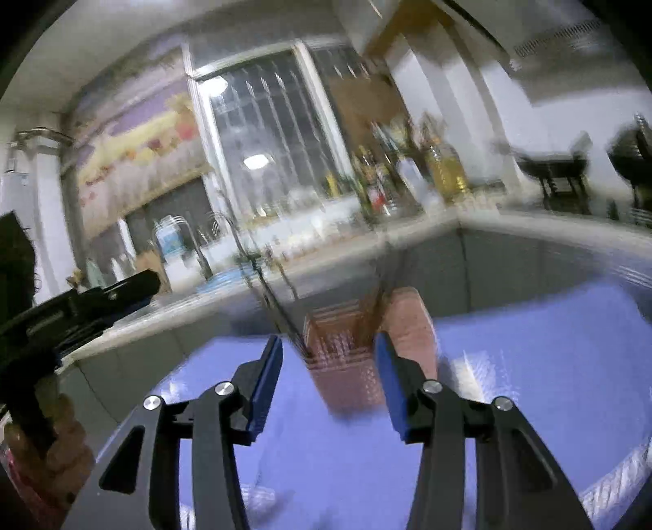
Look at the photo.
pixel column 134, row 226 distance to camera: 117.6 centimetres
depth difference (pixel column 230, row 223 farther than pixel column 401, row 305): 76.4 centimetres
pixel column 230, row 223–pixel column 134, row 226 distance: 72.9 centimetres
